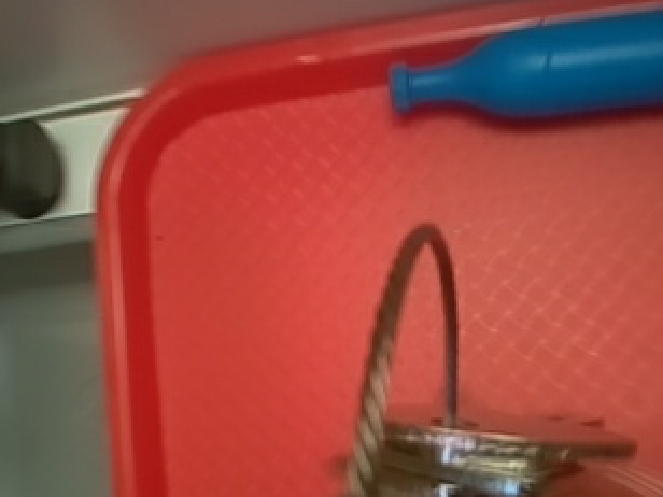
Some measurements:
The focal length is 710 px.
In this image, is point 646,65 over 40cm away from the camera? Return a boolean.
false
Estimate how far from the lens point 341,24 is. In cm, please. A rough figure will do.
~30cm
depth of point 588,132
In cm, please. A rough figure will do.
~28cm
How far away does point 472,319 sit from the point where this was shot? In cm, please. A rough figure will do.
~27cm
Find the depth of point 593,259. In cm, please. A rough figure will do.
~27cm
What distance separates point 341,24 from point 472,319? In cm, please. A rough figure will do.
~13cm
